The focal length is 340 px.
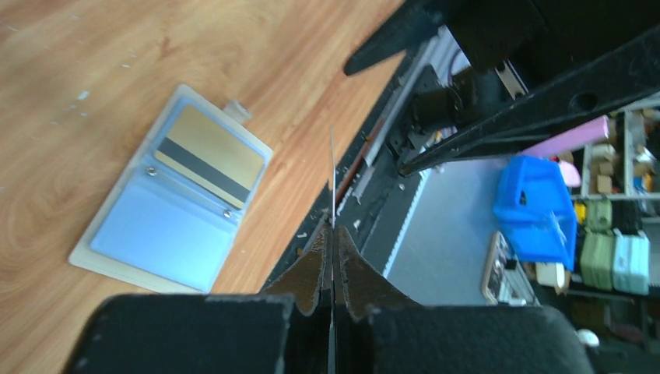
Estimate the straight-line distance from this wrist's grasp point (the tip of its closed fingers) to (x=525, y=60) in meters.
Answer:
0.140

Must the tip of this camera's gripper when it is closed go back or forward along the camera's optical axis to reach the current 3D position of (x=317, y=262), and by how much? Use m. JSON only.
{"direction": "back", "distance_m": 0.052}

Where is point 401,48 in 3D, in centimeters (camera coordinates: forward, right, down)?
(18.3, 3.6, -7.7)

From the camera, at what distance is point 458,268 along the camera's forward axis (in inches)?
24.42

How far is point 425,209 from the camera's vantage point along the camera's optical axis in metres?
0.546

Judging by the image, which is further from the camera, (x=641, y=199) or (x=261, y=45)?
(x=641, y=199)

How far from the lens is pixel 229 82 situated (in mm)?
314

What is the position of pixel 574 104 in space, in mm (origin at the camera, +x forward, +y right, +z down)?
(135, 97, -35)

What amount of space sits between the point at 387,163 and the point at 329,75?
0.150 metres

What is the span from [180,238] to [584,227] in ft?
15.928

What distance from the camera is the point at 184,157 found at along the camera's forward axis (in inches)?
10.73

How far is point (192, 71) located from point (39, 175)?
0.451 ft

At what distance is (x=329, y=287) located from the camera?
81 millimetres

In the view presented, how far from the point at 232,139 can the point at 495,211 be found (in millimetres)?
640

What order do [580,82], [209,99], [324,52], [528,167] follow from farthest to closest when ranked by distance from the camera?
1. [528,167]
2. [324,52]
3. [209,99]
4. [580,82]

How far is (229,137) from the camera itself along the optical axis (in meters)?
0.301

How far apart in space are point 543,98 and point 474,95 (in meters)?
0.321

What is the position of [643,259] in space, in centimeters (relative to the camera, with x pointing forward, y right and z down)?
(337.8, 312.0, 70.6)

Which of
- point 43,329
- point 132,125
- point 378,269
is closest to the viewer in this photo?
point 43,329

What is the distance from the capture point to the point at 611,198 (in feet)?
12.894

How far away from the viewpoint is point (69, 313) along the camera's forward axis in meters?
0.222

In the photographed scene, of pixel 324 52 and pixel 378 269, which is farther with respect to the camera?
pixel 378 269

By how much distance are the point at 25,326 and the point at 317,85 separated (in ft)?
1.074

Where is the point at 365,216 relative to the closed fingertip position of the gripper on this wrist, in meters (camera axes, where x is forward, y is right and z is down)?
(0.292, 0.040, 0.018)

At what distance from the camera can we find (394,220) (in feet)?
1.584

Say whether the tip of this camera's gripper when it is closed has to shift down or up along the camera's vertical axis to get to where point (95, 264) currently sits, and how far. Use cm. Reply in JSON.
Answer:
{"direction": "down", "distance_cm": 3.4}

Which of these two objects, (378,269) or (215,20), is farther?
(378,269)
